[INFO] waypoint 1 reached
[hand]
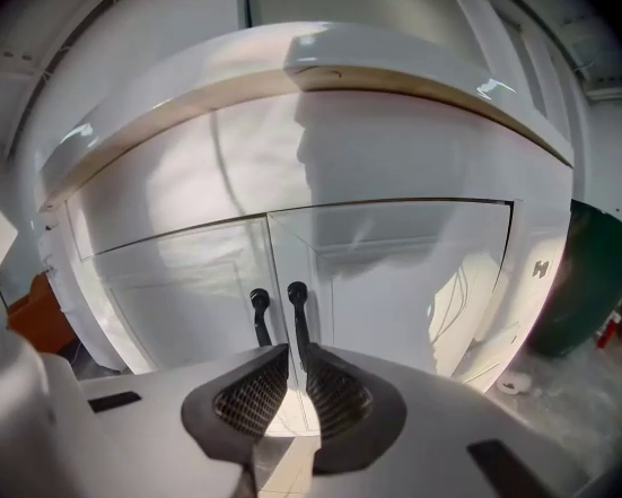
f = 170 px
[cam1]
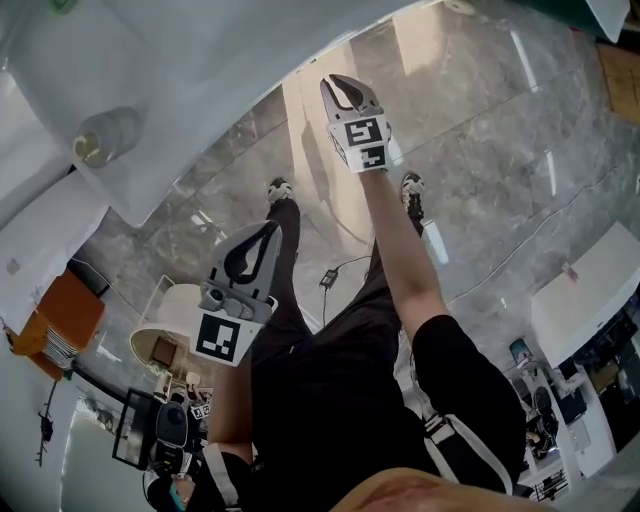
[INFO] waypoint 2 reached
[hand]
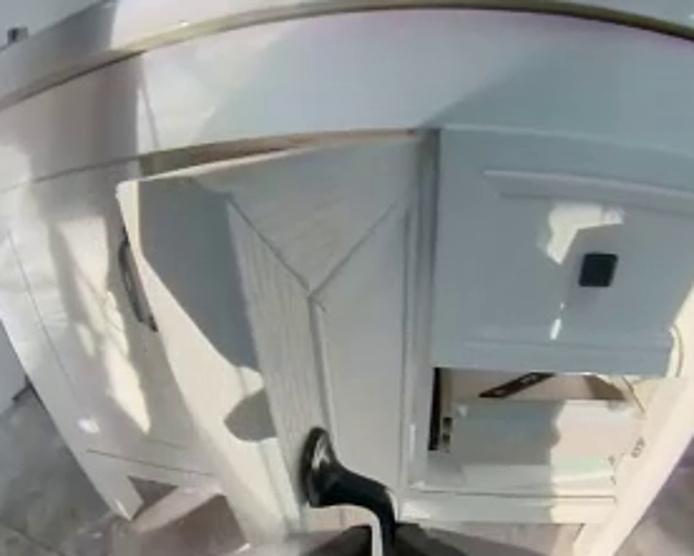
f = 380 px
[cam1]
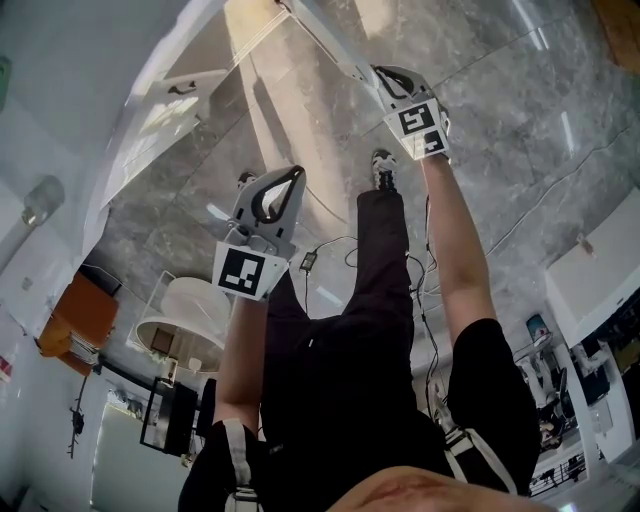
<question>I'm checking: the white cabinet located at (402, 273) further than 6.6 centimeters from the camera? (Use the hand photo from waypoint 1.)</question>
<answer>Yes.</answer>
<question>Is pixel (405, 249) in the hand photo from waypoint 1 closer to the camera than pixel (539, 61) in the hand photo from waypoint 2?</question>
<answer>Yes.</answer>
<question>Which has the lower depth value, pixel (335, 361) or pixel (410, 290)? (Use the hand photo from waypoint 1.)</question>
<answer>Pixel (335, 361).</answer>
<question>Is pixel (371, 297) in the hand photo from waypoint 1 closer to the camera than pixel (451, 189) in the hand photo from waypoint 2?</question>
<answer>Yes.</answer>
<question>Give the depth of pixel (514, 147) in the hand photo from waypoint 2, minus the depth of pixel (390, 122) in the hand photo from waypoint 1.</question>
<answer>16.0 centimeters.</answer>
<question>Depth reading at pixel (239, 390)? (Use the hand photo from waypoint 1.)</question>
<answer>Approximately 5.7 centimeters.</answer>
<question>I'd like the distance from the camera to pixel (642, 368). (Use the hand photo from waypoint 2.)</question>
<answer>Approximately 29.6 centimeters.</answer>
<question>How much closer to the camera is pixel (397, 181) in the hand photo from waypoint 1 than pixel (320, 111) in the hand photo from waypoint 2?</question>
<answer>17.3 centimeters.</answer>
